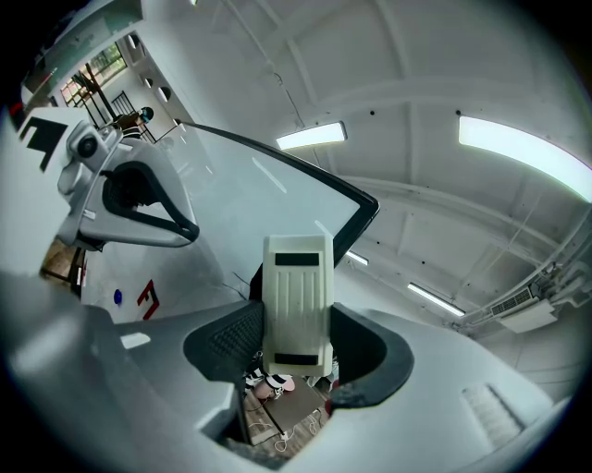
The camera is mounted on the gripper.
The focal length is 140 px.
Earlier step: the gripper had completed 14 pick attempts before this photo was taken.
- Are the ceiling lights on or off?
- Switched on
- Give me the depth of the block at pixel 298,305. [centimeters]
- Around 8.6 cm.
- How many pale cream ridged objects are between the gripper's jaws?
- There is one.
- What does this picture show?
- A fisheye view from a gripper shows a pale cream ridged block between its dark-padded jaws, with a whiteboard-like panel, another grey gripper-like device and a white ceiling with lights beyond.
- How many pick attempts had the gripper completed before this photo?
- It had completed 14 pick attempts.
